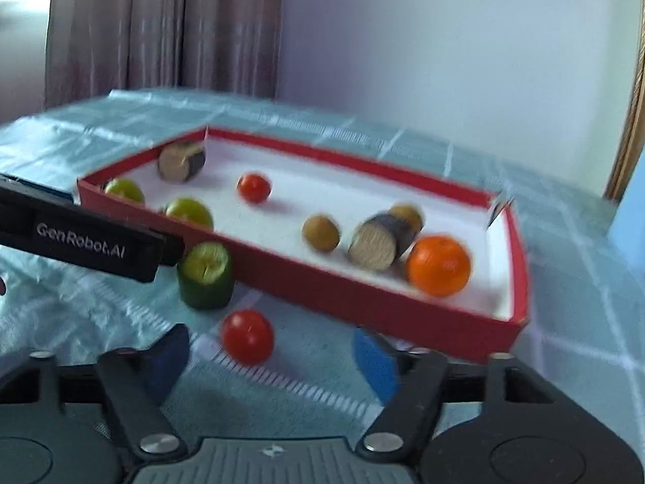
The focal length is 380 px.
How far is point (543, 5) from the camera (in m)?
0.697
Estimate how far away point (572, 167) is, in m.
0.816
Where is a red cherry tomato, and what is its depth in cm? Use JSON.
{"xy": [246, 333], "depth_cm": 17.2}
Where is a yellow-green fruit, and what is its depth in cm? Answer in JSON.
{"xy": [122, 186], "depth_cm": 26.2}
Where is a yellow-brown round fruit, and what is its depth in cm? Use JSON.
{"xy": [322, 235], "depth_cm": 25.8}
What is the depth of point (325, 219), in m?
0.260
